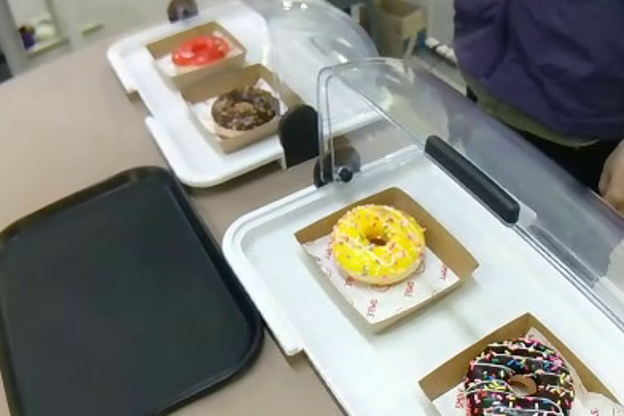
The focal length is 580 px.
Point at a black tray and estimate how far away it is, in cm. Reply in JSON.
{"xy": [121, 313], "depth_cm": 58.7}
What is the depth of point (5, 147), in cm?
81.1
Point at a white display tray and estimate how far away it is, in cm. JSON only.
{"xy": [373, 370], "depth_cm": 51.1}
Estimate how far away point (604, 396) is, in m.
0.442
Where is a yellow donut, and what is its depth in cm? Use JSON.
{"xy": [376, 241], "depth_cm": 59.0}
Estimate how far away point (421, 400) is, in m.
0.480
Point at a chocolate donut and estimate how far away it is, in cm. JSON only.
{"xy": [529, 365], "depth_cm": 46.3}
